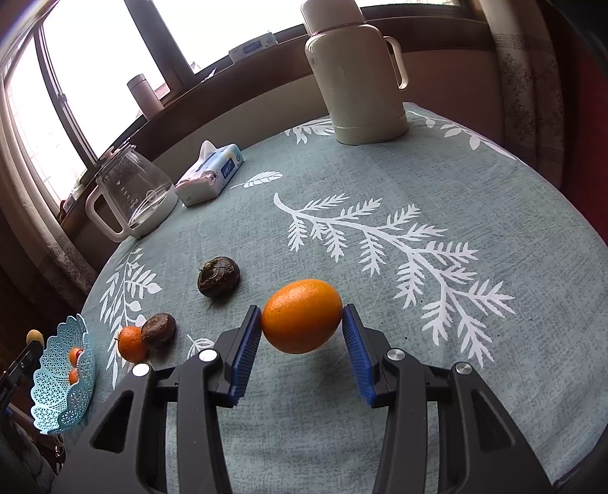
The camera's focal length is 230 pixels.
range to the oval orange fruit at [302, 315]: 11.0cm
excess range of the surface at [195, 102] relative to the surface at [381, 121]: 21.2cm
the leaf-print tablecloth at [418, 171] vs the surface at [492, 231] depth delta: 8.2cm
